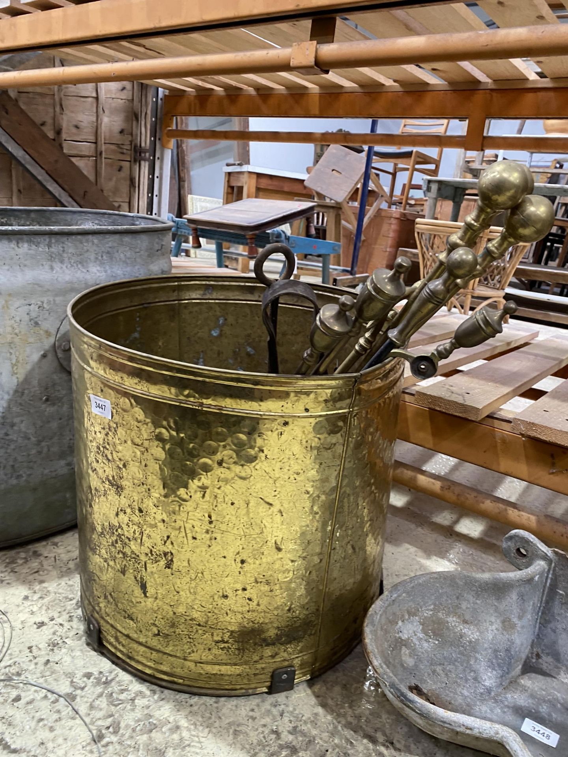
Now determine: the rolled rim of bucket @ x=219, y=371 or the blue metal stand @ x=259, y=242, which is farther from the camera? The blue metal stand is further.
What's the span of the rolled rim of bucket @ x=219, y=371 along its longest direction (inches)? 15.0 in.
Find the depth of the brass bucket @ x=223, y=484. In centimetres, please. 88.4 cm.
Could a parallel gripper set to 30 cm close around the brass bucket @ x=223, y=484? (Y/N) N
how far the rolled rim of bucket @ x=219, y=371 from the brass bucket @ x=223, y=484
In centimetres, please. Just about 14.2 cm.
